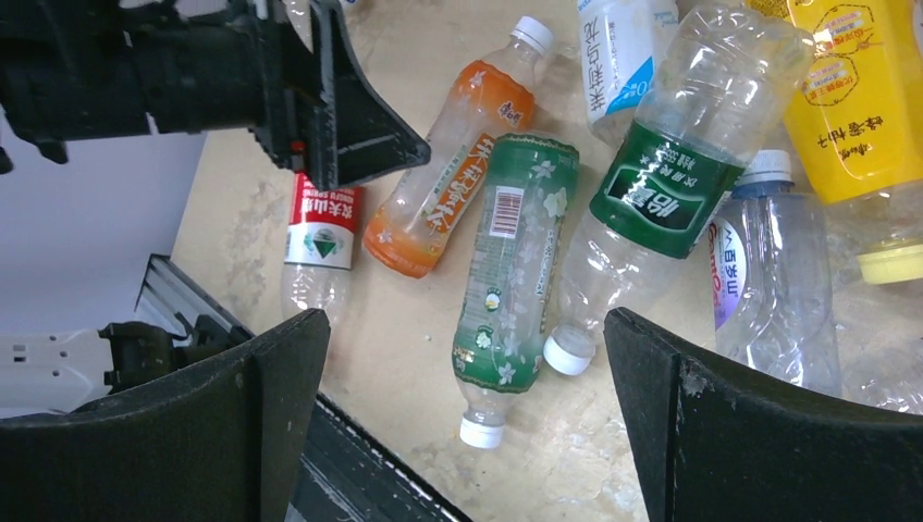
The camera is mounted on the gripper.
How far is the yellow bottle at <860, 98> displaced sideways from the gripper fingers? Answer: 18.7 cm to the right
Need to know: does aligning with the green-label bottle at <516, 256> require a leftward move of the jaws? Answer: nope
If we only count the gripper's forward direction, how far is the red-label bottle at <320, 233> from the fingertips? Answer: approx. 21.7 cm
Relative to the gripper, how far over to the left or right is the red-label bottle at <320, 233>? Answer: 13.7 cm to the left
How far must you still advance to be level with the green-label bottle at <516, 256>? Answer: approx. 11.9 cm
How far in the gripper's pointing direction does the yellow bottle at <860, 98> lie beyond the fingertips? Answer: approx. 11.8 cm
